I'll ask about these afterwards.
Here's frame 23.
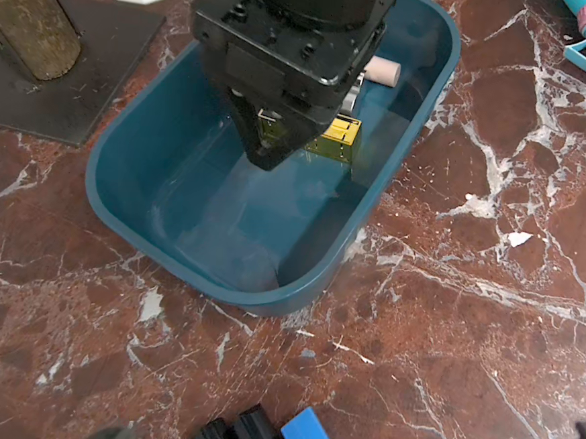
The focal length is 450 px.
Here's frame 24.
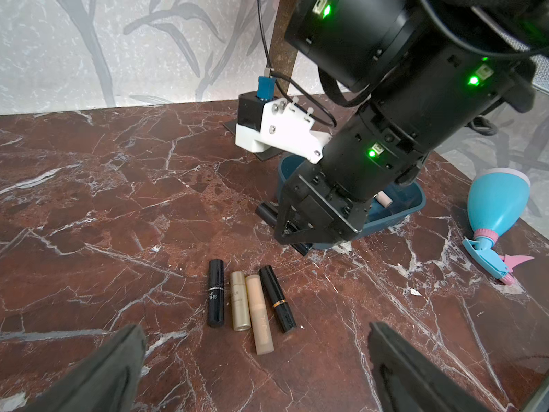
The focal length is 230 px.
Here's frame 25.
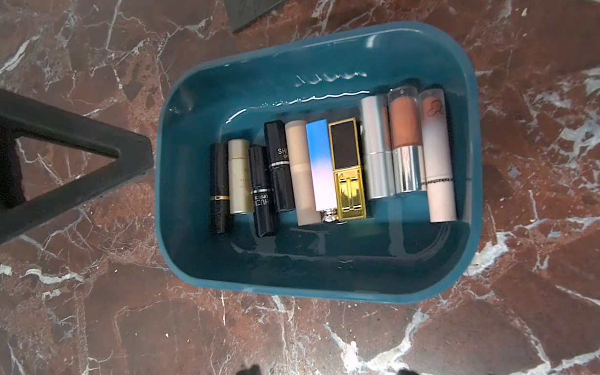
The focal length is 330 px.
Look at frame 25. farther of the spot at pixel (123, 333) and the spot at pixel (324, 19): The spot at pixel (123, 333).
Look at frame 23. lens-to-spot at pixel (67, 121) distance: 0.39 metres.
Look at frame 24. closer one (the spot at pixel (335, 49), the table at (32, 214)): The spot at pixel (335, 49).
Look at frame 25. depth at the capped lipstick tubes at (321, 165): 0.27 metres.
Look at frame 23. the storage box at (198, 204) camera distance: 0.34 metres.
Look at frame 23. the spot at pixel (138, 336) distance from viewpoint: 0.30 metres.
